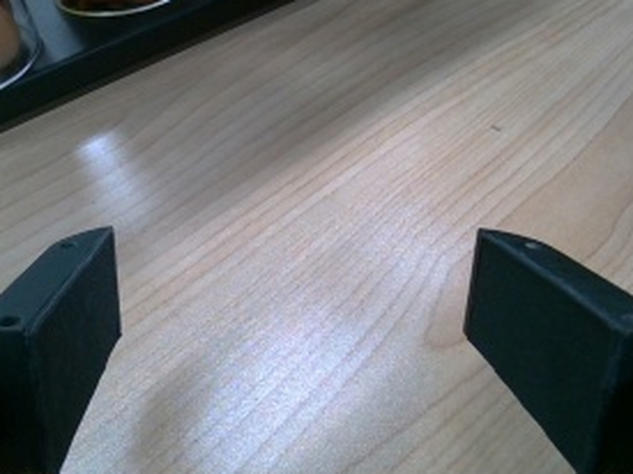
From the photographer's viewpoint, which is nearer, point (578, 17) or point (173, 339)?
point (173, 339)

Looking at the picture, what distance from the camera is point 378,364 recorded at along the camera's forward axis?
103 millimetres

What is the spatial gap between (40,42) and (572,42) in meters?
0.181

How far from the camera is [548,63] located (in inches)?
6.83

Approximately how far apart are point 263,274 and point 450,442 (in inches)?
2.00

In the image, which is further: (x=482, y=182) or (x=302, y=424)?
(x=482, y=182)

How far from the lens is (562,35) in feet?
0.606

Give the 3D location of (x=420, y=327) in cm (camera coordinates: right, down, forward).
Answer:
(2.1, 1.9, 10.9)

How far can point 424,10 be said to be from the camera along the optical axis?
0.197 m

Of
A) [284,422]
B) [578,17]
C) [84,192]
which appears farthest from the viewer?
[578,17]

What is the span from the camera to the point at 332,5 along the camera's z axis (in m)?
0.199

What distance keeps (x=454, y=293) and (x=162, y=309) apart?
0.065 m

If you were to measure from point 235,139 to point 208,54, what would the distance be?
0.050 meters

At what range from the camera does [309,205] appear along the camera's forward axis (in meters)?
0.130

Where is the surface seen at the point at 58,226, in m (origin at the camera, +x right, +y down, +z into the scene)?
(-0.068, -0.003, 0.123)

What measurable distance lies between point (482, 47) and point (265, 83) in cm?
7.6

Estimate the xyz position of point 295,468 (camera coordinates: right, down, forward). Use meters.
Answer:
(-0.004, 0.041, 0.090)

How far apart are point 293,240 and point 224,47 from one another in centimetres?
9.5

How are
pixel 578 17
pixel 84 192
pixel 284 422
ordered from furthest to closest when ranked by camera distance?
pixel 578 17 > pixel 84 192 > pixel 284 422

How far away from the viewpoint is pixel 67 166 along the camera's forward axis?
0.451 feet

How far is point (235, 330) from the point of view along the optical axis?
10.7cm

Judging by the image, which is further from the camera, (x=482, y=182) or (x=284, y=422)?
(x=482, y=182)

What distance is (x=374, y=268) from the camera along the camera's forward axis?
0.118 m
